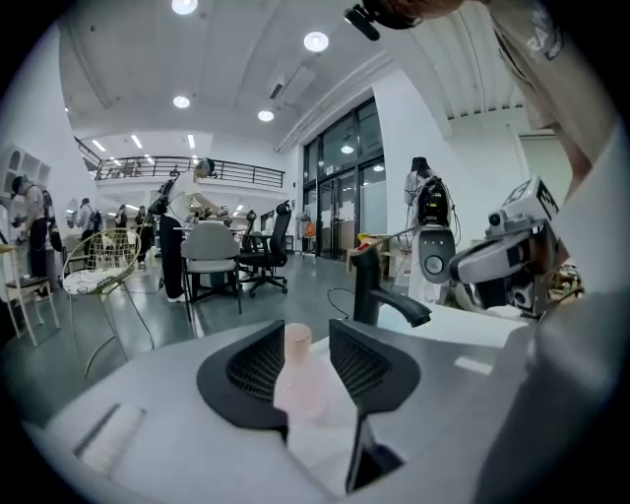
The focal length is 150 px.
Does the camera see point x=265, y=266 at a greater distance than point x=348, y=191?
No.
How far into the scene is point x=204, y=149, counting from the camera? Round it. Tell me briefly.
Approximately 4.1 m.
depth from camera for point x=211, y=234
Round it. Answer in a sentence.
It's about 0.9 m away.
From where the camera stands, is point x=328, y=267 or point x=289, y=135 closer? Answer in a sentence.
That would be point x=328, y=267.
